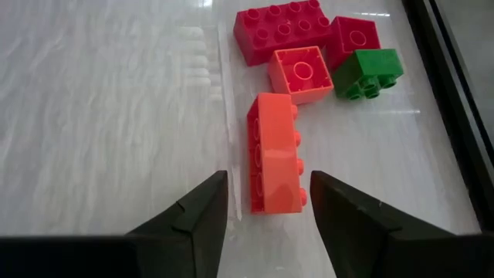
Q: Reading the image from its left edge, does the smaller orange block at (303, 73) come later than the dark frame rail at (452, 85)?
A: no
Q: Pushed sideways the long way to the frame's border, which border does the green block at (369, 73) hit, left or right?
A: left
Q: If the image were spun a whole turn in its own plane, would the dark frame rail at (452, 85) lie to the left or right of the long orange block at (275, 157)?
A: right
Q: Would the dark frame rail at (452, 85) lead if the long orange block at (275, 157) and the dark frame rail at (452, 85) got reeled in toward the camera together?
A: no
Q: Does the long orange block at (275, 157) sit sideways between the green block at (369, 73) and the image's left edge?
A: yes
